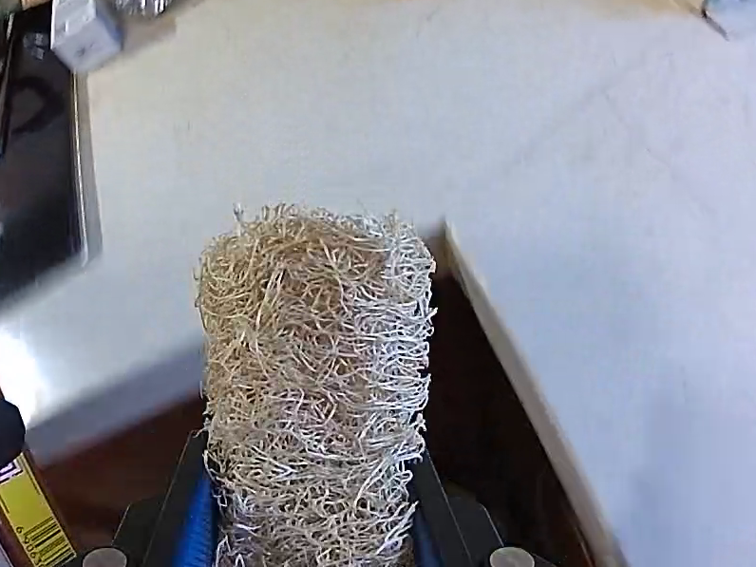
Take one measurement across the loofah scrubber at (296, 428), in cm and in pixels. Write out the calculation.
Real span ≈ 4.0 cm
Edges: (205, 426), (422, 432)
Span in pixels = √((422 − 205)² + (432 − 426)²) = 217 px
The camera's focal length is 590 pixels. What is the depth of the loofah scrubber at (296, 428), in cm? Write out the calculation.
Distance from the camera = focal length × real span ÷ span in pixels = 590 × 4.0 ÷ 217 = 10.9 cm
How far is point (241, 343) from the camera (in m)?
0.106
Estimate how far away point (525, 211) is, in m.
0.218
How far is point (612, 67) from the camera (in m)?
0.233
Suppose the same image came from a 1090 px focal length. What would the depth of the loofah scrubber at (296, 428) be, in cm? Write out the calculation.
Distance from the camera = focal length × real span ÷ span in pixels = 1090 × 4.0 ÷ 217 = 20.1 cm
